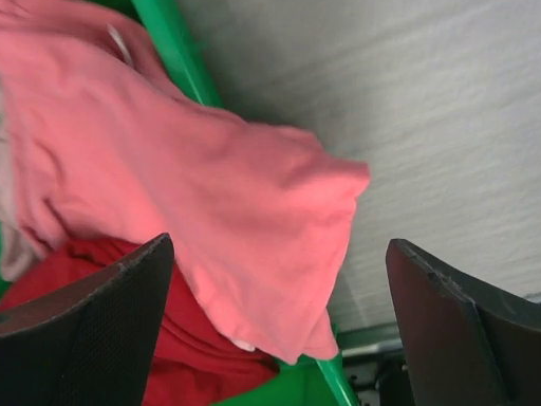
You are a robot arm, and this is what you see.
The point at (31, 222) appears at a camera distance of 31.4 cm.
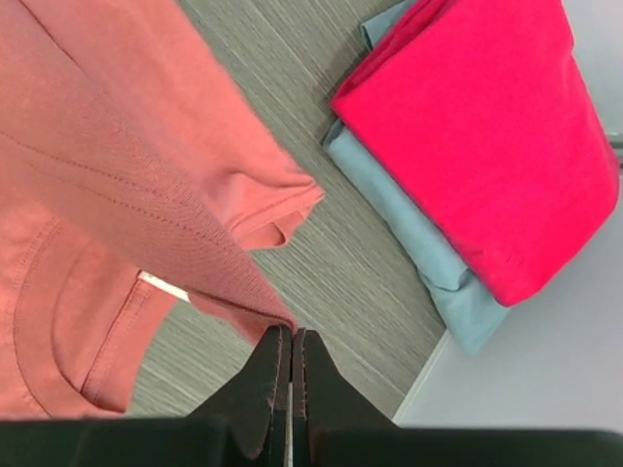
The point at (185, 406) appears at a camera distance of 34.7 cm.
